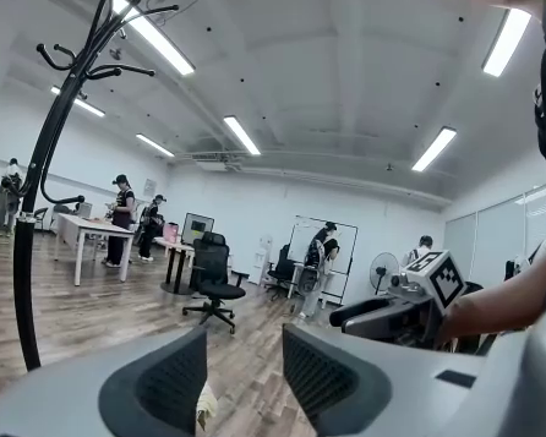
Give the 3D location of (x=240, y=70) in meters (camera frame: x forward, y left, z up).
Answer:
(2.595, 0.446, 2.436)

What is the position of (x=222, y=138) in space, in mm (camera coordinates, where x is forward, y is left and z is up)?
(4332, 1211, 2005)

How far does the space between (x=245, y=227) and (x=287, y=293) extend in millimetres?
1955

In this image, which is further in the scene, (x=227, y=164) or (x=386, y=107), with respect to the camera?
(x=227, y=164)

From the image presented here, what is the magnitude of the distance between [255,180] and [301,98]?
244.6 centimetres

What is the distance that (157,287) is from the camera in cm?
227.5

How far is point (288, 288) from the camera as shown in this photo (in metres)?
4.07

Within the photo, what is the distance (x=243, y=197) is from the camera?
4.97 meters

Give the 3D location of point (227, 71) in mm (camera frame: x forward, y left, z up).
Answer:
(2612, 672, 2464)

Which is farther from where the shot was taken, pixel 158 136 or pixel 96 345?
pixel 158 136

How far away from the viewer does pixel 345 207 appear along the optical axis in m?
4.30

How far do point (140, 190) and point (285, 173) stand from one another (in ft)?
14.59

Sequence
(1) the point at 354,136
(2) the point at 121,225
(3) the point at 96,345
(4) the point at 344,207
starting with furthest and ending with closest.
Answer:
1. (4) the point at 344,207
2. (1) the point at 354,136
3. (2) the point at 121,225
4. (3) the point at 96,345

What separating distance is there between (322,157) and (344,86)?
6.410ft

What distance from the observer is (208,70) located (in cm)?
256.2

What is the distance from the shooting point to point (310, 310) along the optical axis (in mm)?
2714

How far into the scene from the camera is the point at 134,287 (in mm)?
1986

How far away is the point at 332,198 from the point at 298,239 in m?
1.54

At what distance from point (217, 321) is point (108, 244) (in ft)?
8.02

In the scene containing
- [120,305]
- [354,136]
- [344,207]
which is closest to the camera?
[120,305]

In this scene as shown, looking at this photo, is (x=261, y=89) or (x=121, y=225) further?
(x=261, y=89)

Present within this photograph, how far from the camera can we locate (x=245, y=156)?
185.57 inches

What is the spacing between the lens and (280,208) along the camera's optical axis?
4642 millimetres
